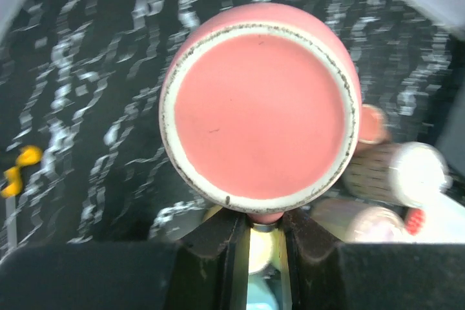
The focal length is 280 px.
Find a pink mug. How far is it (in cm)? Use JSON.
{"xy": [261, 128], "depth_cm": 7.6}
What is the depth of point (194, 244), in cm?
7.3
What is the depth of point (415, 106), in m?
0.507
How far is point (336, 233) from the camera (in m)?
0.355
